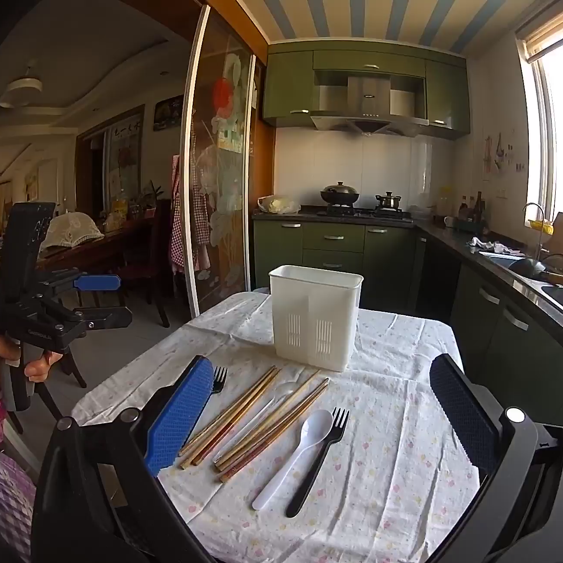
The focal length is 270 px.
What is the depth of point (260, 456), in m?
0.268
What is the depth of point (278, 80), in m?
1.719
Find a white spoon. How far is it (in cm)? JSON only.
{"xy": [316, 427], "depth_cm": 31.8}
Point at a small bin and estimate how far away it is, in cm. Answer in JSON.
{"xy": [314, 303], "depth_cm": 40.1}
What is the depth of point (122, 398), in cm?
31.3
